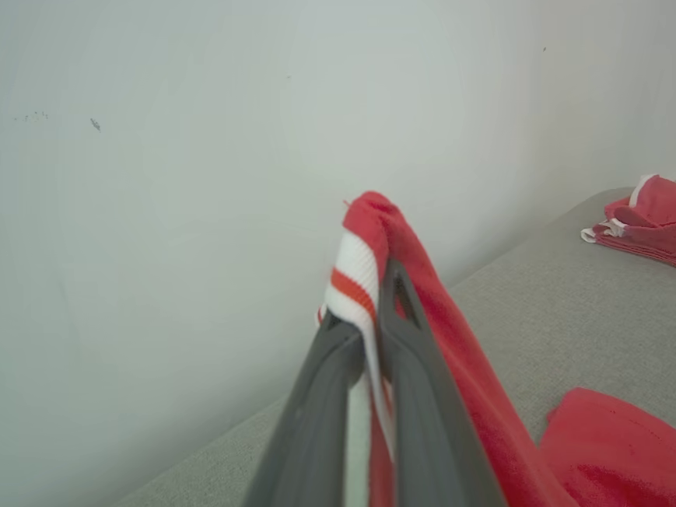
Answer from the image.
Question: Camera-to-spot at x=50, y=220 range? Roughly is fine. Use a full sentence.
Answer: In this image, the depth of the spot at x=50, y=220 is roughly 12 inches.

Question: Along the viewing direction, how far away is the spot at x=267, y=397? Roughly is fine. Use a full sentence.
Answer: Relative to the camera, the spot at x=267, y=397 sits at a depth of 20 inches.

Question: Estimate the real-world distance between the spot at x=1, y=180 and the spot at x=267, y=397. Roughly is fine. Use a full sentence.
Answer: In the real scene, the spot at x=1, y=180 and the spot at x=267, y=397 are separated by 15 inches, point to point.

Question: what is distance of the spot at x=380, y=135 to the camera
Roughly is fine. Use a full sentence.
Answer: Seen from the camera, the spot at x=380, y=135 lies at a depth of 18 inches.

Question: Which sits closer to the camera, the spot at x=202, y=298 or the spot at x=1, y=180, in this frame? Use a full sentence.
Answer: Measured from the camera, the closer of the spot at x=202, y=298 and the spot at x=1, y=180 is the spot at x=1, y=180.

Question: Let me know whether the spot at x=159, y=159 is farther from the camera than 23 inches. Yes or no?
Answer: no

